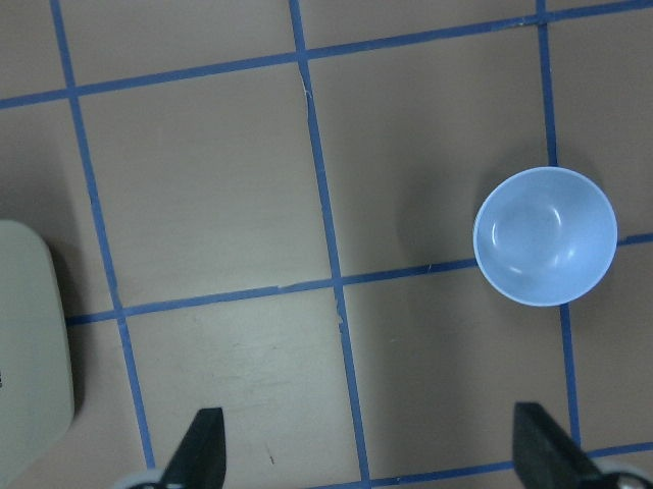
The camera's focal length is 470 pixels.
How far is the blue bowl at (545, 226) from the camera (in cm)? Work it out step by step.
Physical size ≈ 13.2 cm
Edges: (545, 167), (545, 306)
Apparent size = 306 − 167 = 139 px
Distance from the camera = focal length × physical size ÷ apparent size = 470 × 13.2 ÷ 139 = 44.6 cm
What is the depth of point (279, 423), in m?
0.527
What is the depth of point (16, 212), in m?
0.498
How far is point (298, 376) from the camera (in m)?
0.520
